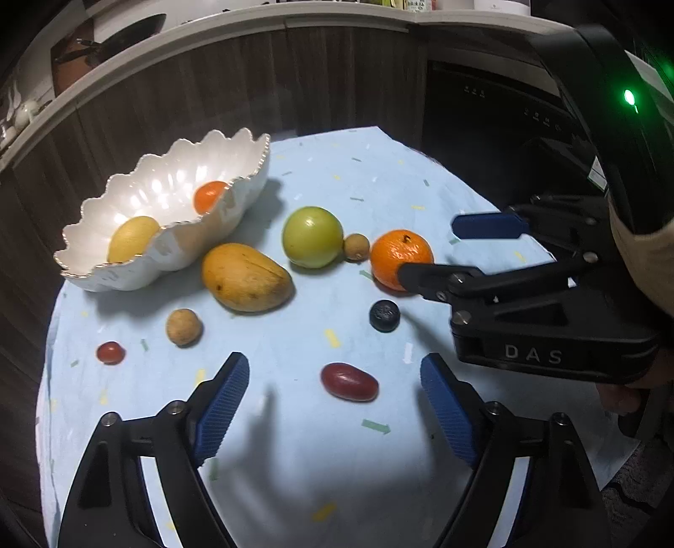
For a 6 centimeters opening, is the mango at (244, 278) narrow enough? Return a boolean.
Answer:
True
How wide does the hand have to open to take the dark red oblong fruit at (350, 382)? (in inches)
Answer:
Roughly 0.8 inches.
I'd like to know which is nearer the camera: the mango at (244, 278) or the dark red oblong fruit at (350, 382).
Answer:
Pretty sure it's the dark red oblong fruit.
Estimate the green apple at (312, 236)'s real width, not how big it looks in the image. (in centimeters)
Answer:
About 4.6 centimeters across.
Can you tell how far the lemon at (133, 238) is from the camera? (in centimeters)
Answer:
17.0 centimeters or so.
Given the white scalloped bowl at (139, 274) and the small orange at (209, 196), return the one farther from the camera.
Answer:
The small orange, by depth.
